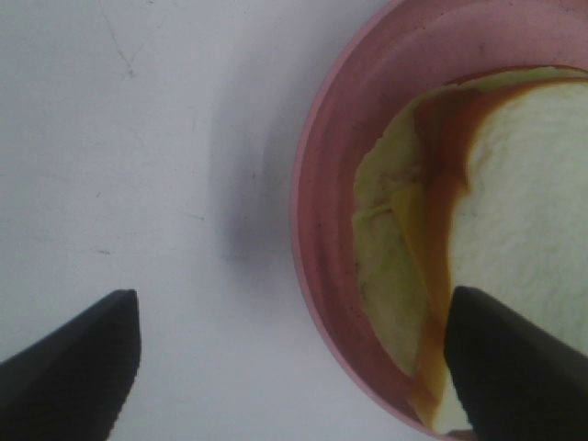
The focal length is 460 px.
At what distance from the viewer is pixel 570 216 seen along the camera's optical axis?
0.18 metres

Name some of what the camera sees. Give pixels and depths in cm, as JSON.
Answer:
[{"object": "sandwich", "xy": [524, 239], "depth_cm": 17.8}, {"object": "round pink plate", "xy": [322, 165], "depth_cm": 20.3}]

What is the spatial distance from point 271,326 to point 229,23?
140mm

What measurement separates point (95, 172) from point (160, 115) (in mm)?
38

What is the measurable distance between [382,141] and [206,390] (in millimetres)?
141

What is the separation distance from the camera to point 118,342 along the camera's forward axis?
10.4cm

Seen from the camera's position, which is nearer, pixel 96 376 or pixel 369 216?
pixel 96 376

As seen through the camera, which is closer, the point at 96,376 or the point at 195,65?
the point at 96,376

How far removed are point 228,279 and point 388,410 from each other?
0.296 ft

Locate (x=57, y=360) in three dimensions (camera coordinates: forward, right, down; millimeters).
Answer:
(82, -42, 28)

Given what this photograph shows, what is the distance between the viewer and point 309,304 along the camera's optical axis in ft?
0.65

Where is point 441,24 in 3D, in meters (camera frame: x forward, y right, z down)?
(0.207, 0.066, -0.080)

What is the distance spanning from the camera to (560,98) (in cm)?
17.7

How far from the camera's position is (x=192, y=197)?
0.21 metres

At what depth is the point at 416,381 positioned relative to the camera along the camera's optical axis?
18.8cm

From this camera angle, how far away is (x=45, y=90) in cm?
19.9

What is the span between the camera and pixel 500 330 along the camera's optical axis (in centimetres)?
9.5
